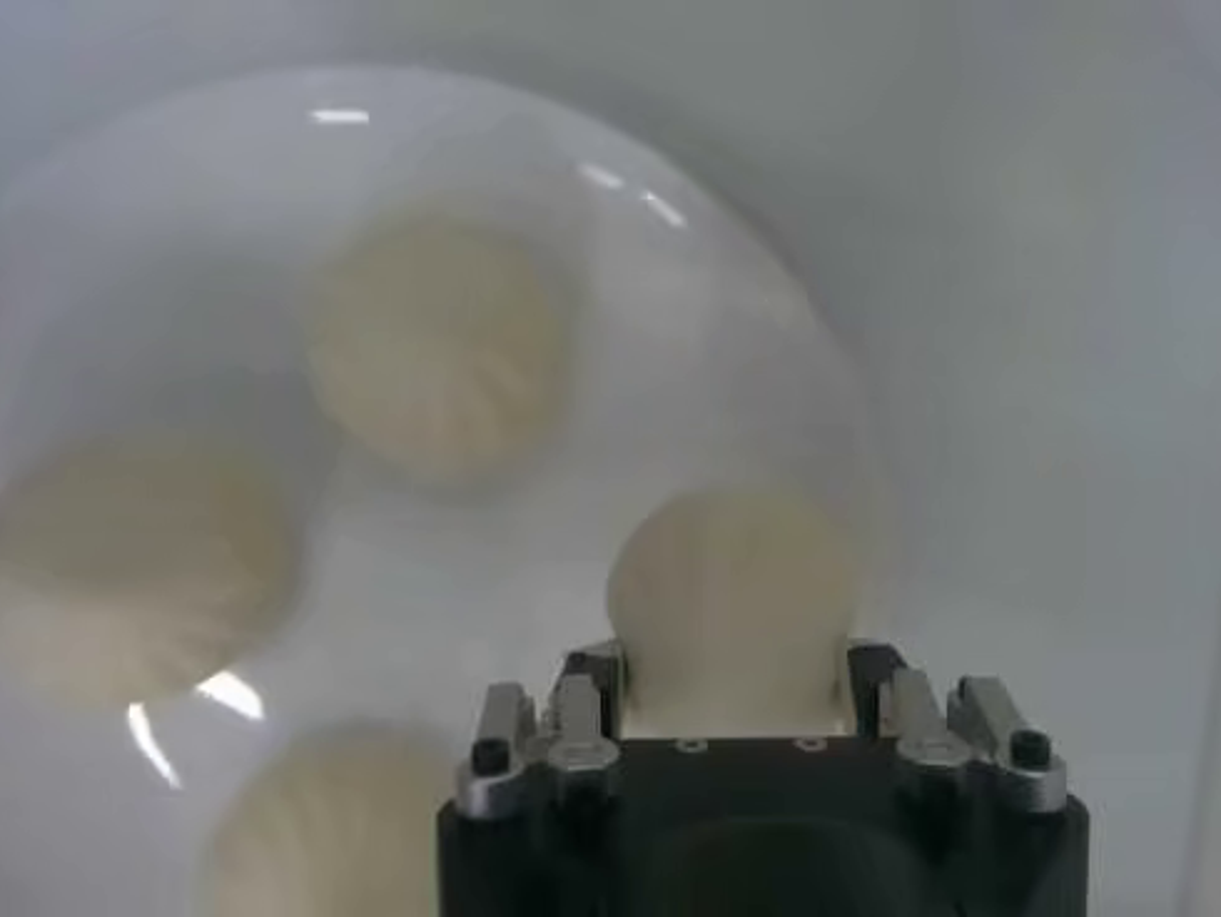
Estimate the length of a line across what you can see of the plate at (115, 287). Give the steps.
True size ≈ 20.3 cm
Edge pixels: (107, 129), (428, 731)
Size in the image = sqrt((428 - 107)^2 + (731 - 129)^2) = 682 px
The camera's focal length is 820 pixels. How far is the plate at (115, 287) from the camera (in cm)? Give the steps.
Depth = focal length * true size / size in the image = 820 * 20.3 / 682 = 24.4 cm
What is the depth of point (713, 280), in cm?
28.1
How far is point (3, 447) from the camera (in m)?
0.234
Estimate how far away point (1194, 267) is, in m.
0.358
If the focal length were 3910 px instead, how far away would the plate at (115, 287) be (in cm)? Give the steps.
Depth = focal length * true size / size in the image = 3910 * 20.3 / 682 = 116.4 cm
